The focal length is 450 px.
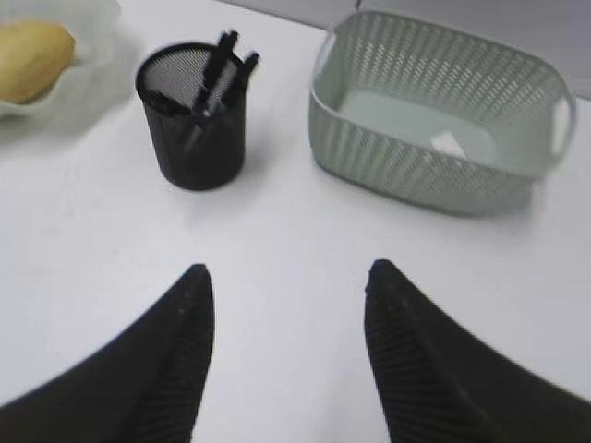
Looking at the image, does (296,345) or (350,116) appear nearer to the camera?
(296,345)

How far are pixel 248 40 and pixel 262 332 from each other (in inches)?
12.27

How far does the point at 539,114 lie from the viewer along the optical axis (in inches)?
15.27

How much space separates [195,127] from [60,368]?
0.184m

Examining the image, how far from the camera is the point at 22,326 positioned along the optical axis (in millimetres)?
313

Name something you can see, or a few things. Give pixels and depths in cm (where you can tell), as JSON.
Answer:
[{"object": "pale grey-green basket", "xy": [434, 176], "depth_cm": 34.1}, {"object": "black mesh pen holder", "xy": [195, 121]}, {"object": "ruffled plate", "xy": [84, 65]}, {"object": "mango", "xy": [32, 57], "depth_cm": 38.5}]

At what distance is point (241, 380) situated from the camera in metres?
0.310

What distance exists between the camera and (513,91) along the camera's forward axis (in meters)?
0.418

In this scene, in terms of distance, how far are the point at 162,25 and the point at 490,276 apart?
1.333 feet

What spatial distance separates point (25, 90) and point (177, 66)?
0.147 meters

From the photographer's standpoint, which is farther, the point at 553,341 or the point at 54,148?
the point at 54,148

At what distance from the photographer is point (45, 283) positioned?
329 millimetres

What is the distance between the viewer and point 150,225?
360mm

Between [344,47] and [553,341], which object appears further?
[344,47]

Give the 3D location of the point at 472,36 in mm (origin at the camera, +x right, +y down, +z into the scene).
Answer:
(156, -151, 408)

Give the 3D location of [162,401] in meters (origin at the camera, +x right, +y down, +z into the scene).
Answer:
(-0.022, 0.032, 0.074)

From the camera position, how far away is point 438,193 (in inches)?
14.18

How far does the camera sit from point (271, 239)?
1.198ft
